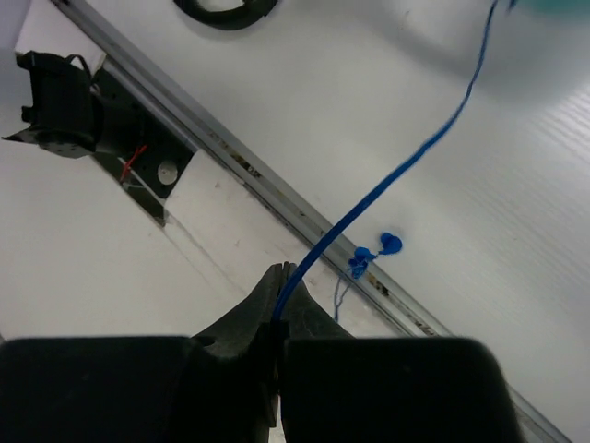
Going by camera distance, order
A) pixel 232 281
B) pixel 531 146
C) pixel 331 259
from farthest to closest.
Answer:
pixel 232 281, pixel 331 259, pixel 531 146

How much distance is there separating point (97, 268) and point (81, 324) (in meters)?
0.094

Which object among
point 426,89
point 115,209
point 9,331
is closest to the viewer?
point 426,89

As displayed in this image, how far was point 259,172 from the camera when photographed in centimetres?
38.9

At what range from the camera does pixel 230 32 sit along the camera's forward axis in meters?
0.395

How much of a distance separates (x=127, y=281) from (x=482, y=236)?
16.81 inches

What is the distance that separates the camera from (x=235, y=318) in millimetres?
89

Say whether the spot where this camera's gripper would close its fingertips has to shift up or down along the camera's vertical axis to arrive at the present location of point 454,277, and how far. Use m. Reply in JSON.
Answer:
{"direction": "down", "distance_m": 0.027}

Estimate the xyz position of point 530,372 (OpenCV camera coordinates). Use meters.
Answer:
(0.189, 0.120, 0.291)

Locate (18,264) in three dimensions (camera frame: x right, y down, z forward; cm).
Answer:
(-45.3, 6.6, 58.7)

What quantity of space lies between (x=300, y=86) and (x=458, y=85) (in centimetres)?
14.6

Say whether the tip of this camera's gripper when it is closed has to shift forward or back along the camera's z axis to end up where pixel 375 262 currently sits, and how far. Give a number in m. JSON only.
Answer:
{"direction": "forward", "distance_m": 0.191}

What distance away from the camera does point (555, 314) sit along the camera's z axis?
28.2 cm

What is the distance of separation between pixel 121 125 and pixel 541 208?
0.421 meters

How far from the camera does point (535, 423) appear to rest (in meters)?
0.291

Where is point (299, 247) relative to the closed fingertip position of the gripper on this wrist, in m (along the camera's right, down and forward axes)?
(0.008, 0.005, 0.224)

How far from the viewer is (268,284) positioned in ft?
0.380

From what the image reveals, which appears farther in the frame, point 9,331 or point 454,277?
point 9,331

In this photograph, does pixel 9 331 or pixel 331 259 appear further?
pixel 9 331

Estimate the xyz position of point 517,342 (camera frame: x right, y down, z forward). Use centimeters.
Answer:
(18.0, 9.7, 29.4)

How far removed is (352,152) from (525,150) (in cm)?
14.2

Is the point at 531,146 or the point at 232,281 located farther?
the point at 232,281

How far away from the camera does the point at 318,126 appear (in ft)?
1.174

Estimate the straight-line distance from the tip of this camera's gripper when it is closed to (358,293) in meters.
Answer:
0.215

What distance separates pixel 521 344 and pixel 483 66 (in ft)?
0.748

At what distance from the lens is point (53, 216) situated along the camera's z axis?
54.3 centimetres

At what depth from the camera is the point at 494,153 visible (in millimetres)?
294
